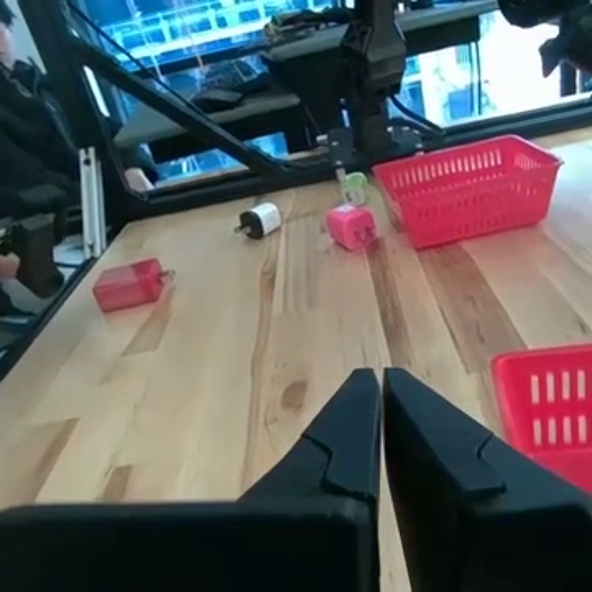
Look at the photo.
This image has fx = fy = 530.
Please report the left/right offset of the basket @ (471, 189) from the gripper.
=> 10.4 cm right.
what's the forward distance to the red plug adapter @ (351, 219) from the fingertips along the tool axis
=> 40.4 cm.
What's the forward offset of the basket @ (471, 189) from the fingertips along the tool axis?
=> 37.0 cm.
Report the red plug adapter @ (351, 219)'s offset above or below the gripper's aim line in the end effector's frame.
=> 5.4 cm down.
